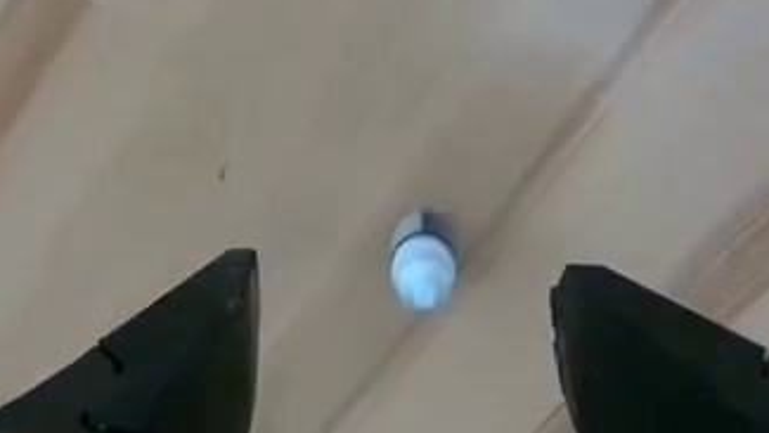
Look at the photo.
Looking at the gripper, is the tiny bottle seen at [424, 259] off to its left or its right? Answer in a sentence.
To center on the tiny bottle seen at [424, 259], the arm must translate right.
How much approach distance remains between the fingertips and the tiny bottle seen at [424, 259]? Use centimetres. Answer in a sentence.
Projected onto the approach axis, the distance from the fingertips to the tiny bottle seen at [424, 259] comes to 9.9 centimetres.
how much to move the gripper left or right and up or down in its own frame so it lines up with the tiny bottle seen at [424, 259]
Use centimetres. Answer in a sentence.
The sideways and vertical offset from the gripper's axis to the tiny bottle seen at [424, 259] is 1.2 centimetres to the right and 4.7 centimetres down.
